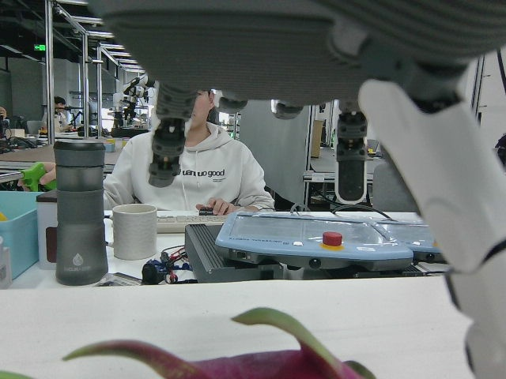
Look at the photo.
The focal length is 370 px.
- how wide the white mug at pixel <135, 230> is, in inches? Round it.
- Looks like 3in.
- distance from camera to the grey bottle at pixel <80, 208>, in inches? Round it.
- Roughly 22in.
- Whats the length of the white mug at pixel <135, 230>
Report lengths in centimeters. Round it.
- 12cm.
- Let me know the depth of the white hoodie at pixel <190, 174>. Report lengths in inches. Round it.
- The camera is 52in from the white hoodie at pixel <190, 174>.
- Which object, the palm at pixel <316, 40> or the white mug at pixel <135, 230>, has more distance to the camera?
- The white mug, it's more distant.
